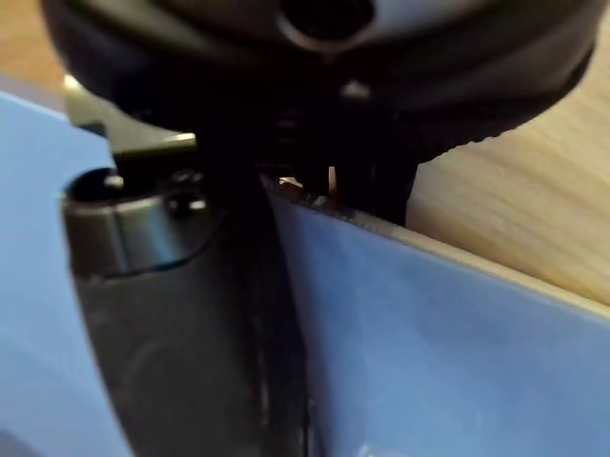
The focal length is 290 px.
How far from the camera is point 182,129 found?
40 millimetres

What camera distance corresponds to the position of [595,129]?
0.343ft

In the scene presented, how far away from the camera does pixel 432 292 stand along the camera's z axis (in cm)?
12.2

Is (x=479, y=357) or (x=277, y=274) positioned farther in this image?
(x=479, y=357)

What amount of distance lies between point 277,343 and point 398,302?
0.073m

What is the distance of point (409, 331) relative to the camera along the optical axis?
12.7 centimetres

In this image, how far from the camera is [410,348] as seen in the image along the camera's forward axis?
0.422 ft

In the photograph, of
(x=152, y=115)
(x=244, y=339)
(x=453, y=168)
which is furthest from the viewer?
(x=453, y=168)

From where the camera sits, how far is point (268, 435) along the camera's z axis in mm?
65

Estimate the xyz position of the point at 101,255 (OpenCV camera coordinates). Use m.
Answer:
(-0.035, 0.004, 0.048)

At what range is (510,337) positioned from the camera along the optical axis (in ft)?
0.393

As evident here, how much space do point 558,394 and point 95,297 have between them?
16.3 cm

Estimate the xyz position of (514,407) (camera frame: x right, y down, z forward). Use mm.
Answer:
(83, 71, 117)

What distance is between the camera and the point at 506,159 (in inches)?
4.39

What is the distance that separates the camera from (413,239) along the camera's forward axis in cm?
11.8

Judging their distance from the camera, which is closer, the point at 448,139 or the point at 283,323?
the point at 448,139

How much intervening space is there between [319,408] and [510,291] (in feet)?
0.331

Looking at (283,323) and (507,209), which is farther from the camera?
(507,209)

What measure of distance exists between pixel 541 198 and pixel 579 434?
0.329 feet

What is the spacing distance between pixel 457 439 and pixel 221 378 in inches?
5.19

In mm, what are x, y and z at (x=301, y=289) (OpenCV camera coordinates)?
(-4, 26, 128)

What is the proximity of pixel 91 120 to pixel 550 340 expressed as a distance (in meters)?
0.163

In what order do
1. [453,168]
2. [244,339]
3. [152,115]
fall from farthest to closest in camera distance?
1. [453,168]
2. [244,339]
3. [152,115]
